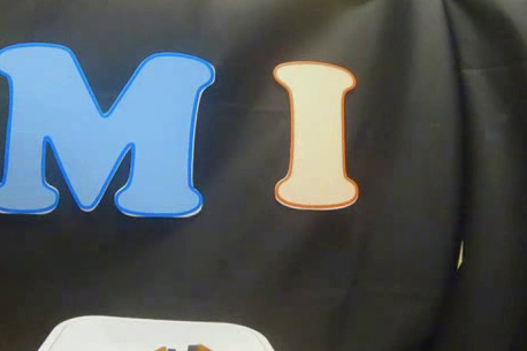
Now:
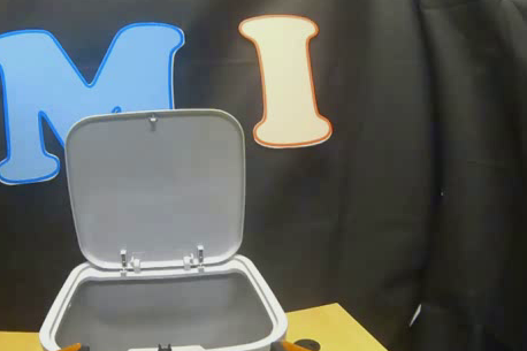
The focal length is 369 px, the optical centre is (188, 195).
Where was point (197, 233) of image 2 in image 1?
moved
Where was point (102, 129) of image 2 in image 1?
moved
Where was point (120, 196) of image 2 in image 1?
moved
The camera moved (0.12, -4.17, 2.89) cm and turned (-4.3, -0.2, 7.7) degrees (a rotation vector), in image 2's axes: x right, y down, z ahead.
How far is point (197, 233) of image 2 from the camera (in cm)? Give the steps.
Same point in image 1: it moved, so can't triangulate
Estimated depth ~ 42.5 cm
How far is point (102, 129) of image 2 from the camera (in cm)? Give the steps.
Same point in image 1: it moved, so can't triangulate
Estimated depth ~ 37.4 cm
